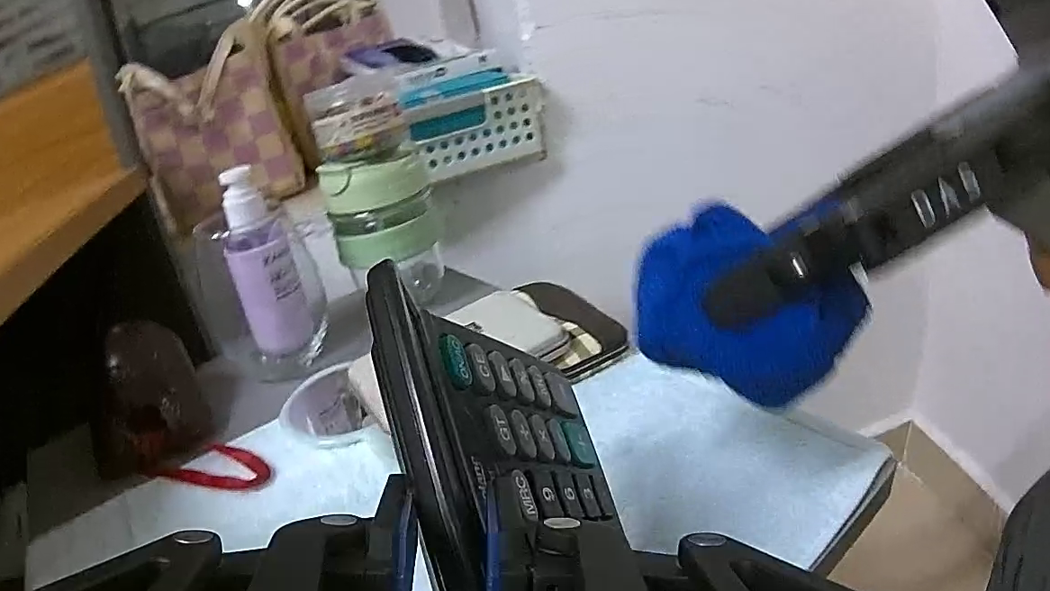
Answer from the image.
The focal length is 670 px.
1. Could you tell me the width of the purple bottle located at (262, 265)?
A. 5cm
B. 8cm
A. 5cm
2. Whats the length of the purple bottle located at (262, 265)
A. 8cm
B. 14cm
B. 14cm
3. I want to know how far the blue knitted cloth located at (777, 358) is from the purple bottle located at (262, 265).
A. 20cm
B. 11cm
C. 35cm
C. 35cm
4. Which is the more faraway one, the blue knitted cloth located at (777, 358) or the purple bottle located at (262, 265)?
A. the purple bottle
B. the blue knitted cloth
A. the purple bottle
